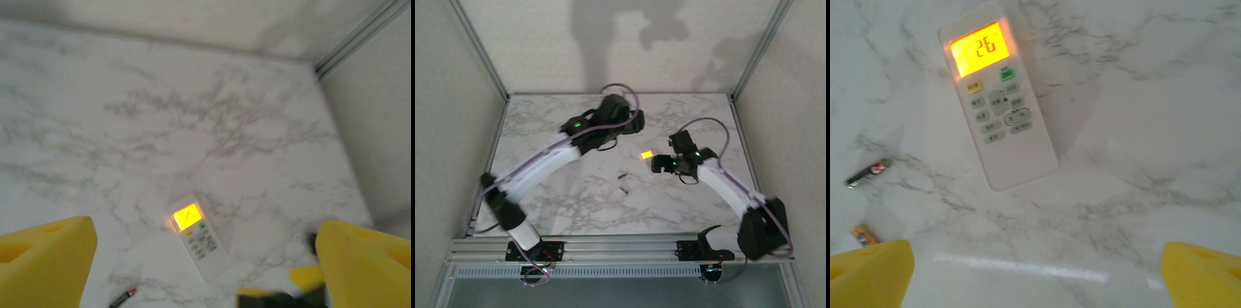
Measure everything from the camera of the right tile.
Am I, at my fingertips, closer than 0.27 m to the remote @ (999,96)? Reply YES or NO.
YES
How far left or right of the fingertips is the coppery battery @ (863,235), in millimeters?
150 mm left to line up with the coppery battery @ (863,235).
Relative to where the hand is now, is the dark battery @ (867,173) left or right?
Left, that's it.
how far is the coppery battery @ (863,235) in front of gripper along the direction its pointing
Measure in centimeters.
9.6 cm ahead.
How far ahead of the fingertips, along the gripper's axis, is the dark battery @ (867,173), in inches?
4.5 in more.
